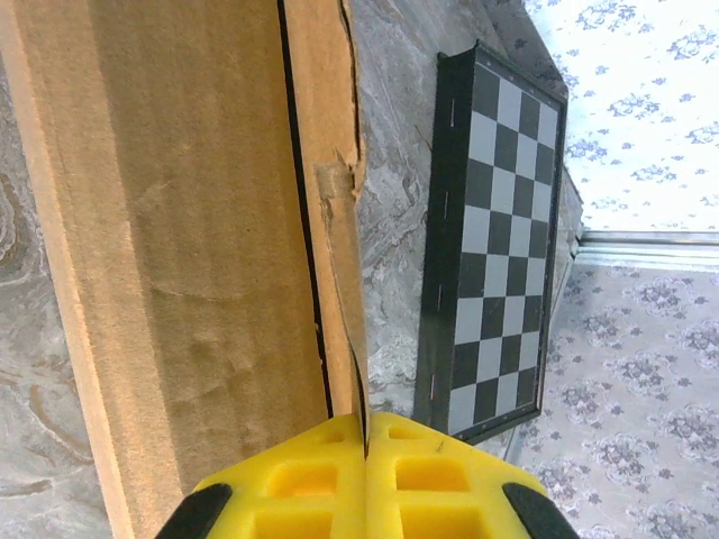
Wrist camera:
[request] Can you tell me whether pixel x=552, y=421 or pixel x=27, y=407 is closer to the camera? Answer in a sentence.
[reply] Pixel x=27, y=407 is closer to the camera.
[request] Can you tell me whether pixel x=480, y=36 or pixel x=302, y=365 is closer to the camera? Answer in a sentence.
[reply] Pixel x=302, y=365 is closer to the camera.
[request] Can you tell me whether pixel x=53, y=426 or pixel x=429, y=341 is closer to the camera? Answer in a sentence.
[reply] Pixel x=53, y=426 is closer to the camera.
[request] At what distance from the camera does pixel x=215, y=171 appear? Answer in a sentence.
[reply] It's about 8.8 centimetres away.
